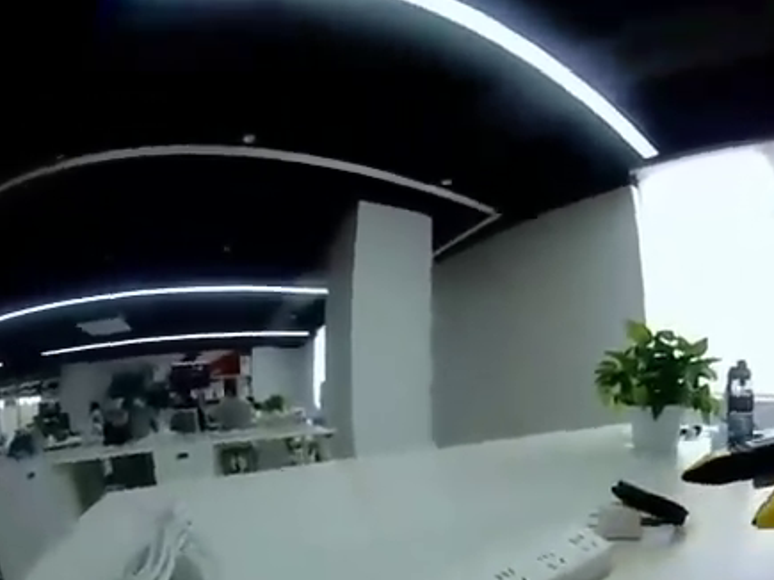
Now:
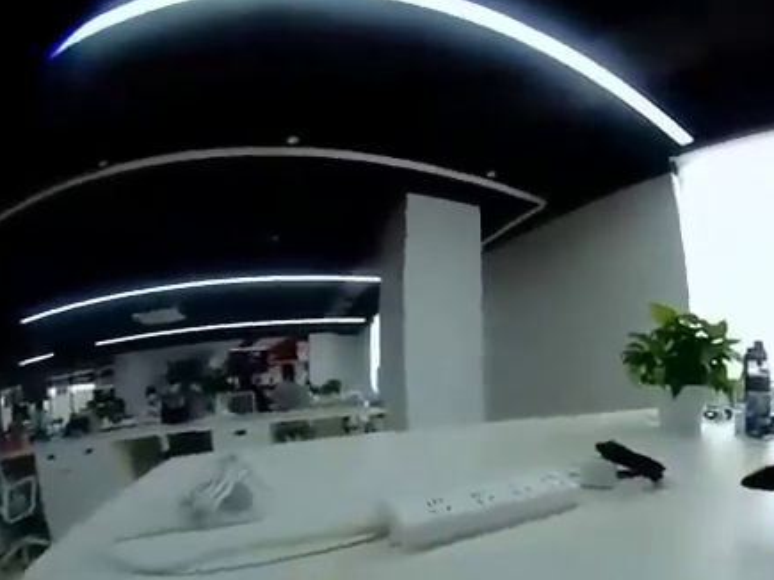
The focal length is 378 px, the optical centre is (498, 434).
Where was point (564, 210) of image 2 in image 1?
[518, 222]
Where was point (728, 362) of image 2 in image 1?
[708, 380]
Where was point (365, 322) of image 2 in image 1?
[309, 336]
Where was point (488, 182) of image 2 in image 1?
[442, 191]
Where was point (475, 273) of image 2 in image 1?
[425, 285]
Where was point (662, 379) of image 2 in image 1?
[644, 401]
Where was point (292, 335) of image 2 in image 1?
[235, 348]
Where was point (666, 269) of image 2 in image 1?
[623, 283]
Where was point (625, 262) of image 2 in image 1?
[580, 275]
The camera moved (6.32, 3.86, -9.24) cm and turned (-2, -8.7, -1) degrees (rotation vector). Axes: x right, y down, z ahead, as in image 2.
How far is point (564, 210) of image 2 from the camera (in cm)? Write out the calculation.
Match in image 1: (518, 222)
Lens distortion: too large to triangulate
Estimated depth ≈ 294.6 cm
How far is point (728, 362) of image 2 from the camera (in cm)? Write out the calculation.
Match in image 1: (708, 380)
Lens distortion: too large to triangulate
Estimated depth ≈ 90.9 cm
